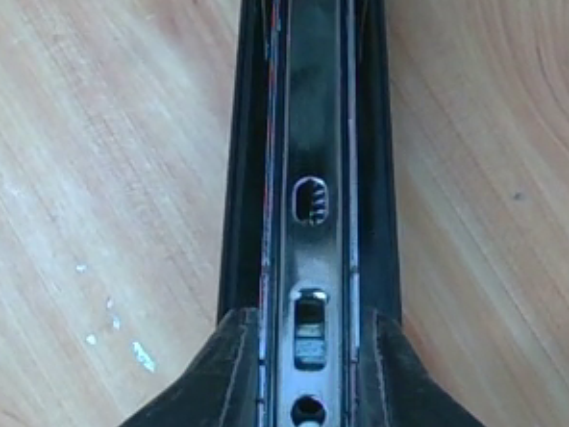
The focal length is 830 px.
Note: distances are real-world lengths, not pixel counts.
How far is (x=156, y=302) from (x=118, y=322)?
0.43 inches

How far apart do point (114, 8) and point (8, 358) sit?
0.303 feet

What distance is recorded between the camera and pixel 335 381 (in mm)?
132

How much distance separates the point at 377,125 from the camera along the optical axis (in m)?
0.16

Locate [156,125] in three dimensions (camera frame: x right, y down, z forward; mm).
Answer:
(-32, -22, 209)

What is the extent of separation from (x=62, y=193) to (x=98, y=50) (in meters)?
0.04

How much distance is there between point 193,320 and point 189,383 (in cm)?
9.8

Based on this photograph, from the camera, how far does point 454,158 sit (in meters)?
0.20

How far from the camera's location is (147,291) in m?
0.21

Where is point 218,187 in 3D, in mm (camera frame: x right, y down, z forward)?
(-16, -6, 207)

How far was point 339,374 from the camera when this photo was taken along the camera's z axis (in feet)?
0.44

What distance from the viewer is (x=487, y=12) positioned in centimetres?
20.4

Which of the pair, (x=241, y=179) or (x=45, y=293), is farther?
(x=45, y=293)

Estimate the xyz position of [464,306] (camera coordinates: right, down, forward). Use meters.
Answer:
(0.044, 0.023, 0.200)

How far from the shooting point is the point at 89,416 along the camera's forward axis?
0.676 ft

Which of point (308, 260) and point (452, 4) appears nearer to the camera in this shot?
point (308, 260)

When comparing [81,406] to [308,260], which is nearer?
[308,260]

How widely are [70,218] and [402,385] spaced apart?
127 millimetres

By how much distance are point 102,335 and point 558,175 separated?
0.12 metres

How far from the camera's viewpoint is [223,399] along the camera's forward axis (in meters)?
0.10

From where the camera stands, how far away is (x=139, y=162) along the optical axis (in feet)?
0.69
